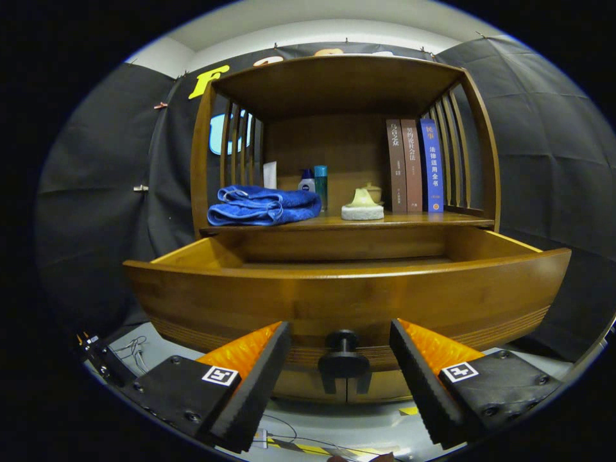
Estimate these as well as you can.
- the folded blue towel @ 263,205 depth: 14.0 in
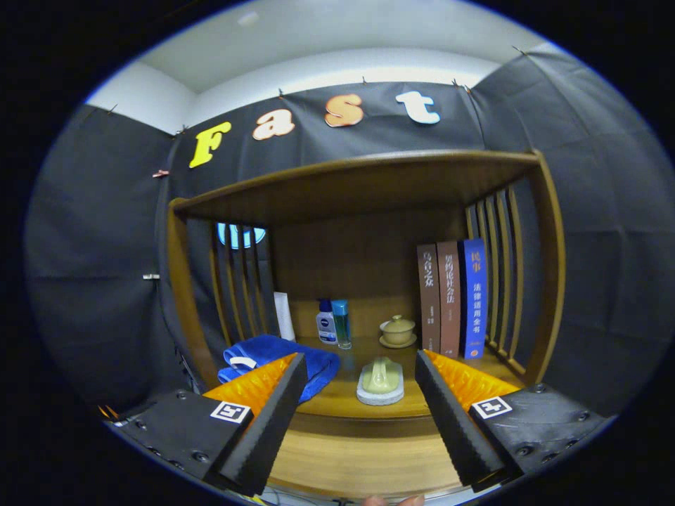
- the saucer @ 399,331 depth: 18.4 in
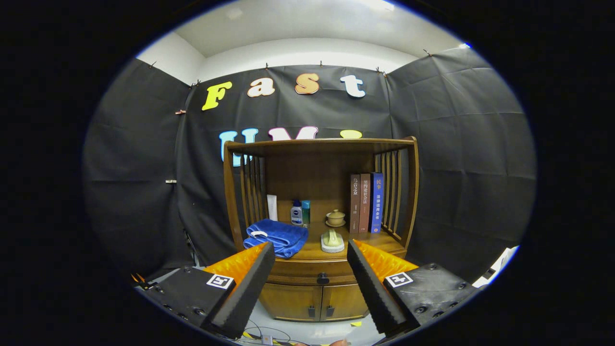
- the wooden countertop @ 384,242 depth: 18.6 in
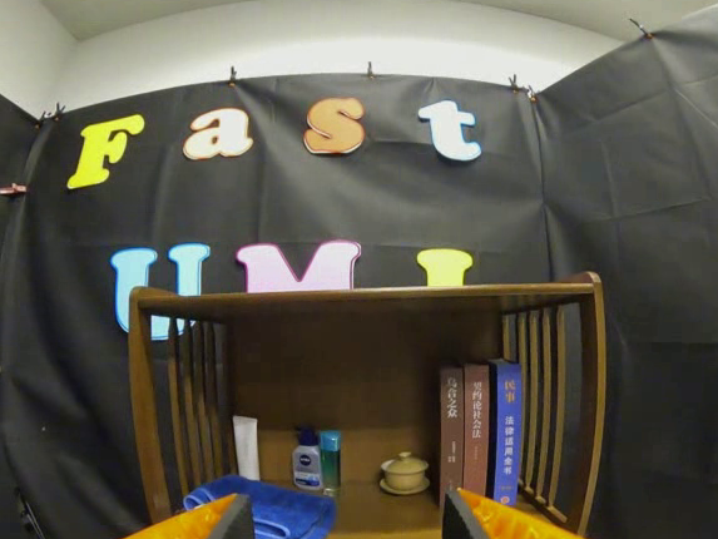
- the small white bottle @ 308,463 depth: 26.5 in
